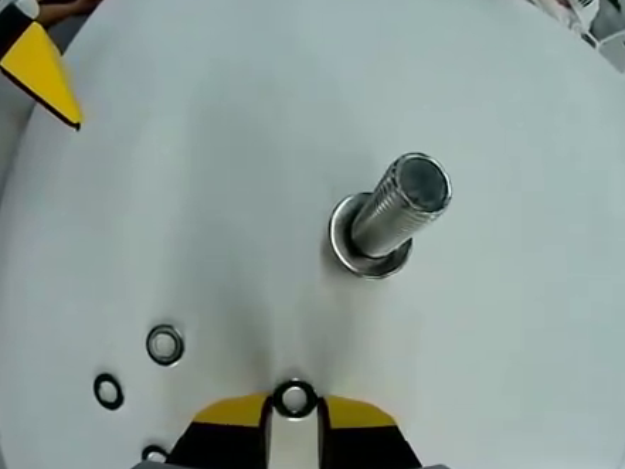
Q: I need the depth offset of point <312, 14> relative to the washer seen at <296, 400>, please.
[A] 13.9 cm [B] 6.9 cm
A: B
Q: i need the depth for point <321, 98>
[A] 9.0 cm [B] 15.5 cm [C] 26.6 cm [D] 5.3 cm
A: B
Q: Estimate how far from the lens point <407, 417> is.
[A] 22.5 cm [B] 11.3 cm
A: B
